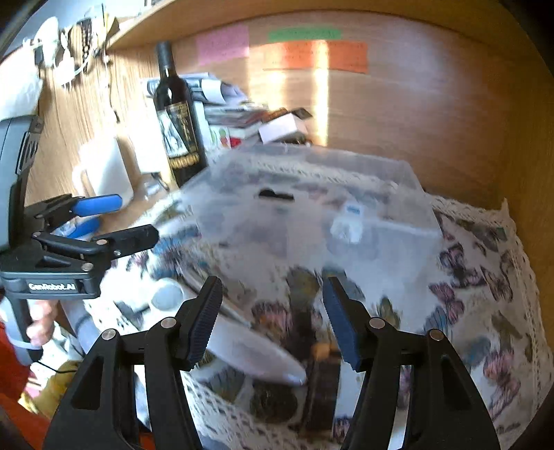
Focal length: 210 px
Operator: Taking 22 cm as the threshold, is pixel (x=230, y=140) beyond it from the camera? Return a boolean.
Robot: true
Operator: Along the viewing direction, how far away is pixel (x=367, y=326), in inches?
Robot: 2.8 in
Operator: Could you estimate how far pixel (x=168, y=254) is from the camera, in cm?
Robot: 24.3 cm
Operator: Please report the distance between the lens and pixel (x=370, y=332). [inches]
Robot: 2.7 in
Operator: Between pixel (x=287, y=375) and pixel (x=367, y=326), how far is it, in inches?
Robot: 3.5 in
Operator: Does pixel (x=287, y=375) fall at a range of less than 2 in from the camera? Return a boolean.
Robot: false
